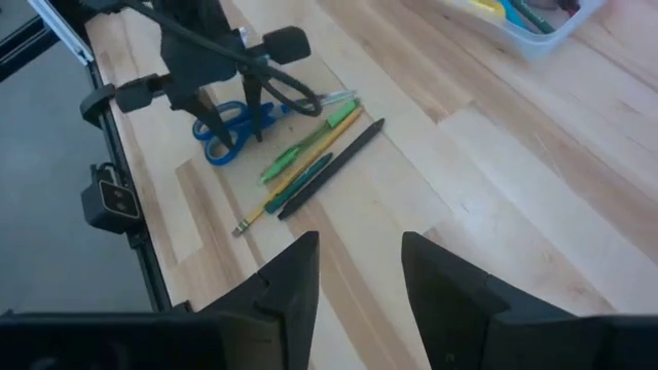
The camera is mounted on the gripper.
Input: Tell me the distance from the camera to the green marker near <289, 155>.
Output: The camera is 0.357 m from the green marker near <289, 155>.
Input: Is the green marker near <289, 155> leftward or rightward of the gripper?
Output: left
Input: Is the dark green pen near <304, 178> found on the right side of the jaws from the camera's view? Reply YES or NO.
Output: NO
Input: Quick check: fingertips to the yellow pencil, along the approach axis, how far?
Output: It's 0.265 m.
